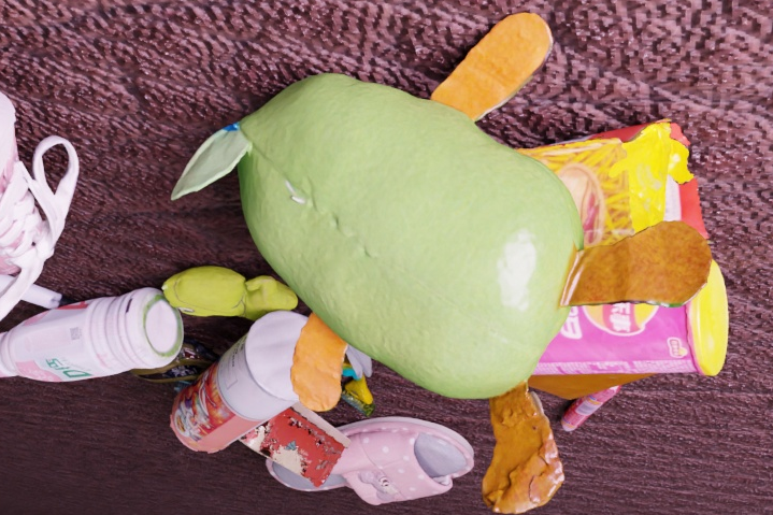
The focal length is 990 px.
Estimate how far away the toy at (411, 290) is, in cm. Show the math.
Edge pixels: (274, 96), (561, 485)
Physical size across the line of sight ≈ 23.2 cm
Size in pixels = √((561 − 274)² + (485 − 96)²) = 483 px
Distance = focal length × physical size ÷ size in pixels = 990 × 23.2 ÷ 483 = 47.6 cm
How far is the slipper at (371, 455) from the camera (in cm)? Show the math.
Edge pixels: (273, 476), (472, 447)
Physical size across the line of sight ≈ 23.0 cm
Size in pixels = √((472 − 273)² + (476 − 447)²) = 201 px
Distance = focal length × physical size ÷ size in pixels = 990 × 23.0 ÷ 201 = 113.3 cm
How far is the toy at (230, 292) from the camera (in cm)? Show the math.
Edge pixels: (161, 289), (298, 298)
Physical size across the line of sight ≈ 10.7 cm
Size in pixels = √((298 − 161)² + (298 − 289)²) = 137 px
Distance = focal length × physical size ÷ size in pixels = 990 × 10.7 ÷ 137 = 77.3 cm
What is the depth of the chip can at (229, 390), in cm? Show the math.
Edge pixels: (178, 439), (307, 319)
Physical size across the line of sight ≈ 14.9 cm
Size in pixels = √((307 − 178)² + (439 − 319)²) = 176 px
Distance = focal length × physical size ÷ size in pixels = 990 × 14.9 ÷ 176 = 83.8 cm
